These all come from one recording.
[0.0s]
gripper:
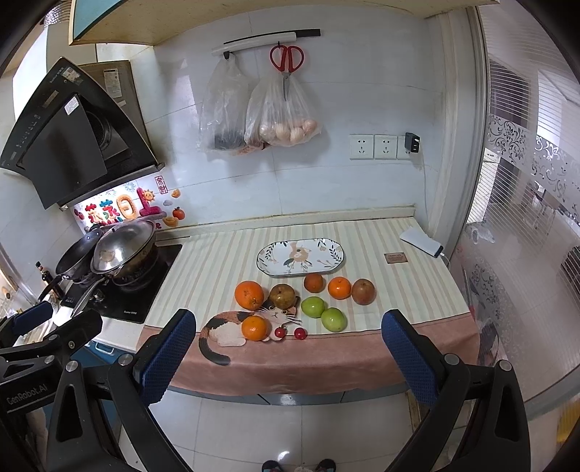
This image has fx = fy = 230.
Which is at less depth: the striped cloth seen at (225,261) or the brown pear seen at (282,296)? the brown pear
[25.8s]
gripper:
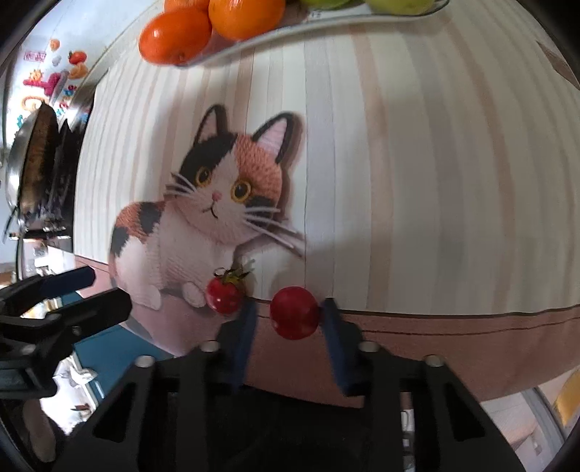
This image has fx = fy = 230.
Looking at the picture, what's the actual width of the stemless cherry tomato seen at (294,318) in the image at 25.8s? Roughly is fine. 3 centimeters
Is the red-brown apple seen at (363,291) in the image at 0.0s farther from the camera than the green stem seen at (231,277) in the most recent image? yes
